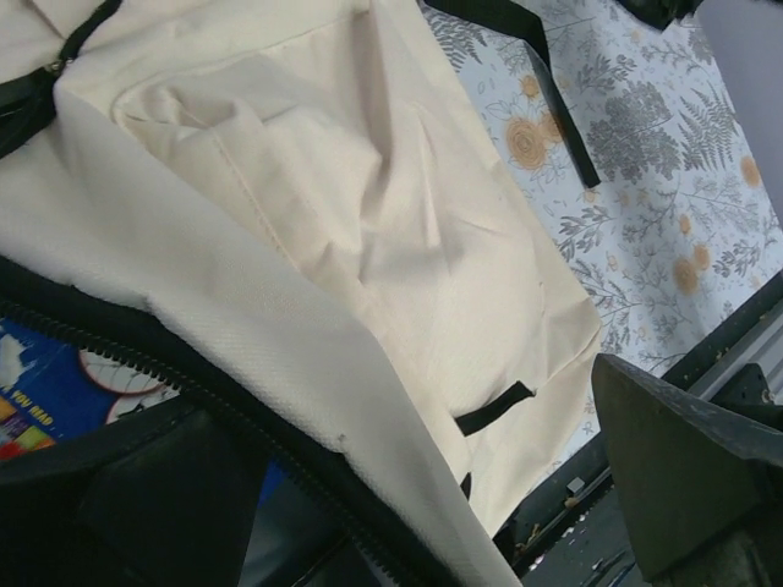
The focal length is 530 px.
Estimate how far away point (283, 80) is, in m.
0.266
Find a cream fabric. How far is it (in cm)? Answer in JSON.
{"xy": [266, 146], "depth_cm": 21.5}
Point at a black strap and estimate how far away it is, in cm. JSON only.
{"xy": [474, 421], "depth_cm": 25.8}
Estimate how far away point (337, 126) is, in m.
0.254
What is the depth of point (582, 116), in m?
0.476
